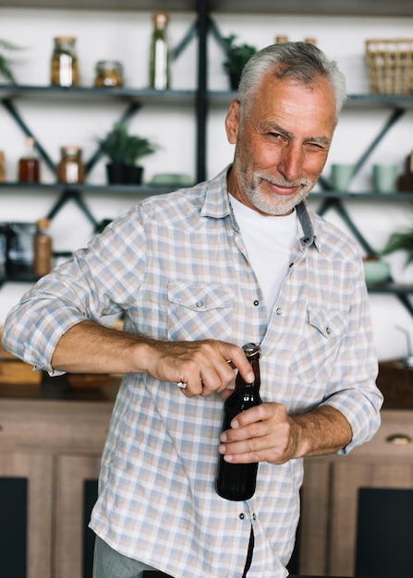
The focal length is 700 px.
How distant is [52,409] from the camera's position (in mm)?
2600

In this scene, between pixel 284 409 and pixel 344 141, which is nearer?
pixel 284 409

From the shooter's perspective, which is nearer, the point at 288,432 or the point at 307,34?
the point at 288,432

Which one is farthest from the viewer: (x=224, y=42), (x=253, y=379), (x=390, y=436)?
(x=224, y=42)

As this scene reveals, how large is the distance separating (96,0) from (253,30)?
710 millimetres

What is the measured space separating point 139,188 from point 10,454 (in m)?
1.20

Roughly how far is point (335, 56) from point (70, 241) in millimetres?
1483

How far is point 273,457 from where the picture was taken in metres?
1.25

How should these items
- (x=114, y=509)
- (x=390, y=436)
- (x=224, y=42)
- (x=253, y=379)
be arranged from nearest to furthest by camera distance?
1. (x=253, y=379)
2. (x=114, y=509)
3. (x=390, y=436)
4. (x=224, y=42)

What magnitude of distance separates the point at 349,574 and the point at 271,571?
135 centimetres

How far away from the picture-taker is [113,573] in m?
1.46

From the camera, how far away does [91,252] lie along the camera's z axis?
1457 mm

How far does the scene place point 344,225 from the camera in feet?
10.7

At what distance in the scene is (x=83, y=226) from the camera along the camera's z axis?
3279mm

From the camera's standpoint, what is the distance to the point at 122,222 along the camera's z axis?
59.2 inches

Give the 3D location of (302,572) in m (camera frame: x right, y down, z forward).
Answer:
(0.36, 1.07, 2.64)

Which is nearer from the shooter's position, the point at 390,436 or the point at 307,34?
the point at 390,436

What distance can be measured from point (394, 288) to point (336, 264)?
59.8 inches

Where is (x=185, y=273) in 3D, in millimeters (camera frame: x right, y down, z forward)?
(-45, -32, 1485)

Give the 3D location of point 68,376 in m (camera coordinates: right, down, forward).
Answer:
(-0.55, 0.35, 2.79)

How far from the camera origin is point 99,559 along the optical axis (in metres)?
1.50

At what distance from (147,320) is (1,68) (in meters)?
1.98

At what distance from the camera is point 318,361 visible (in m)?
1.54
